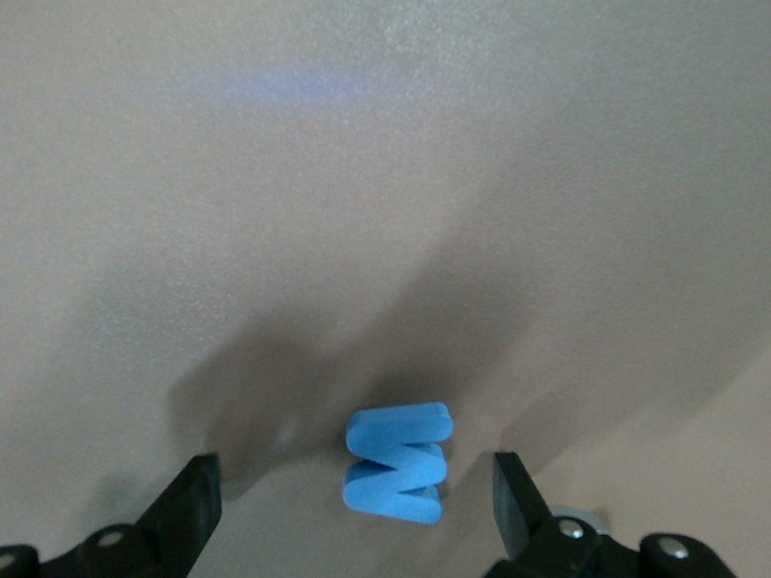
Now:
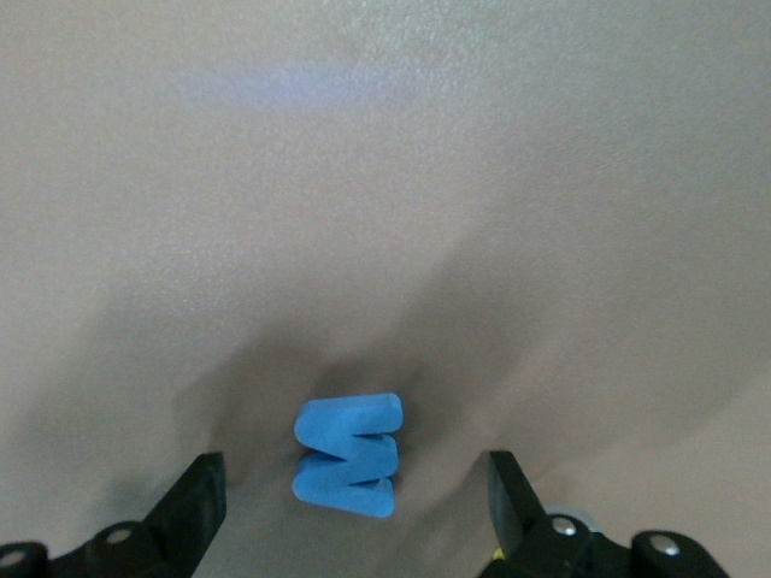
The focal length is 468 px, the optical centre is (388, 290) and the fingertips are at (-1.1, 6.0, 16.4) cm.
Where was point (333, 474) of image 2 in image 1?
[382, 483]
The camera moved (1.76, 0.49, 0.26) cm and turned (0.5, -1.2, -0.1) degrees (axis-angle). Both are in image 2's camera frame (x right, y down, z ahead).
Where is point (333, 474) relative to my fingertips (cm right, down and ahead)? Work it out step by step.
Same point in image 1: (382, 483)
Lens distortion: small
Without the rotation = (382, 483) rotated by (-0.5, 1.2, 0.1) degrees = (391, 488)
Disparity in x = 391 - 333 = 58 px
Pixels from centre = 391 - 388 = 3 px
Depth = (focal length · move right - pixels from centre · move ahead) / disparity = (468 · 1.76 - 3 · 0.26) / 58 = (823.68 - 0.78) / 58 = 822.9 / 58 = 14.2 cm
Right of the camera = (x - centre x) · depth / focal length = (333 - 388) · 14.2 / 468 = -1.7 cm
Down from the camera = (y - centre y) · depth / focal length = (474 - 290) · 14.2 / 468 = 5.6 cm
From the fingertips = (right, down, depth) - fingertips = (-1.7, 5.6, 14.2) - (-1.1, 6.0, 16.4) = (-0.6, -0.4, -2.2) cm
Between the fingers? yes
